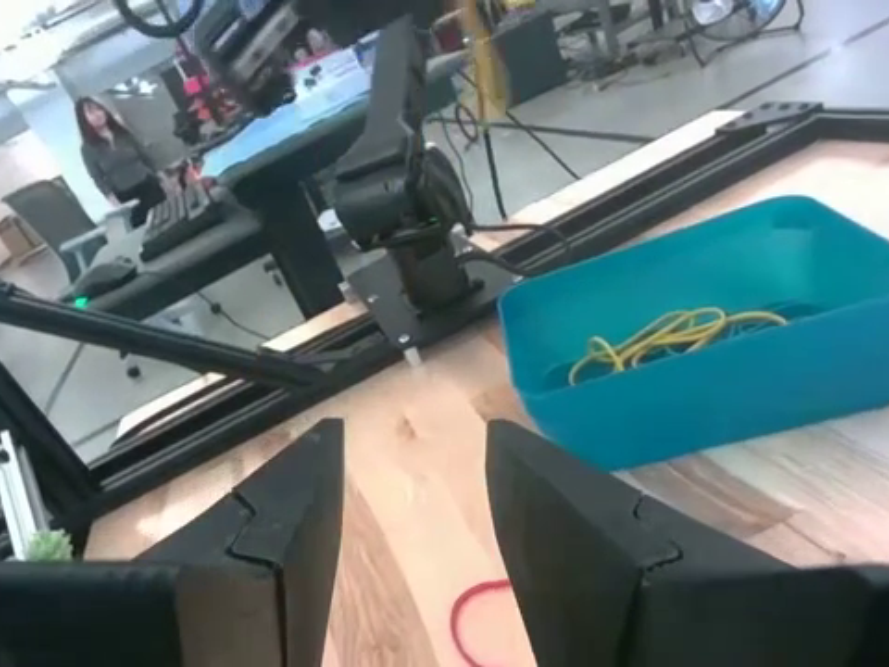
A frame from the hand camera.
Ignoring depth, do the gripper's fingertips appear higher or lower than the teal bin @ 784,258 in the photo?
lower
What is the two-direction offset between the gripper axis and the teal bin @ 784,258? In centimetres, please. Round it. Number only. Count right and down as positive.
[24, 3]
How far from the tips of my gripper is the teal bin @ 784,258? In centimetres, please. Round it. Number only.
36
